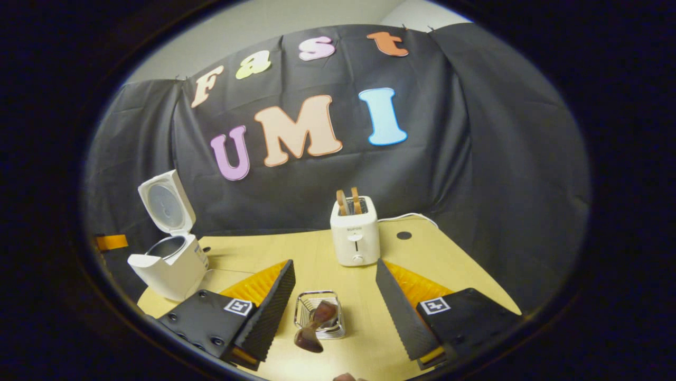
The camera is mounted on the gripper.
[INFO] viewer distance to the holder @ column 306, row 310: 0.253 metres
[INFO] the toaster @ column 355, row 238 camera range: 0.399 metres
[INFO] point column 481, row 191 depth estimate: 0.581 metres
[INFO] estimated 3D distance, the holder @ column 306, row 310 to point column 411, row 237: 0.423 metres
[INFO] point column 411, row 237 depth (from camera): 0.524 metres
